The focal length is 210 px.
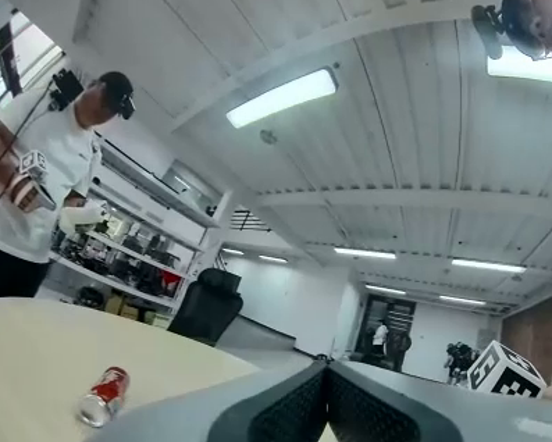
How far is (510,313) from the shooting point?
286.9 cm

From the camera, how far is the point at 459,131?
1.39 meters

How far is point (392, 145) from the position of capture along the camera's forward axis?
1926 millimetres

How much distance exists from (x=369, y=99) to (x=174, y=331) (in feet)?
7.88

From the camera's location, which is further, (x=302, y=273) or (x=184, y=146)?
(x=302, y=273)

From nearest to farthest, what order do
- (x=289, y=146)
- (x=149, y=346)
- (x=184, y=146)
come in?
1. (x=149, y=346)
2. (x=289, y=146)
3. (x=184, y=146)

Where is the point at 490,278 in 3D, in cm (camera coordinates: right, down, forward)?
(449.7, 107.2, 288.2)

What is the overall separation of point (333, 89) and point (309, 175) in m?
1.65

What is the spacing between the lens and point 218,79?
6.820 feet

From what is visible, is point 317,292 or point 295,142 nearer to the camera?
point 295,142

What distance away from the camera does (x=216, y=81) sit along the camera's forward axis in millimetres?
2107

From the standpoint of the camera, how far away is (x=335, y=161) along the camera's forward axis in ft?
8.27

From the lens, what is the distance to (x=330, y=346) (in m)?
4.23

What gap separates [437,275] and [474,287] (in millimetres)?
1130

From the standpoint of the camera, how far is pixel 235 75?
1835 millimetres

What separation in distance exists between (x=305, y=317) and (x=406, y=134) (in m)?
4.65

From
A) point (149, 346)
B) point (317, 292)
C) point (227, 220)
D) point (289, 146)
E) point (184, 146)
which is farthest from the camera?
point (317, 292)

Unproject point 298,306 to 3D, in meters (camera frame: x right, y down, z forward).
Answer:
(0.532, 2.231, 5.152)

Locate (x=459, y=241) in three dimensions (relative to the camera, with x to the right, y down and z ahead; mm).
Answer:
(2940, 225, 2573)

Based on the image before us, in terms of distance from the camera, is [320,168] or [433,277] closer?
[320,168]

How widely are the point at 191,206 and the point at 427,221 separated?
131.22 inches

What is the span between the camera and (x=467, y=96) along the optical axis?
1.12 metres

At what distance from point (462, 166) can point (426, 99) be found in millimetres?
839
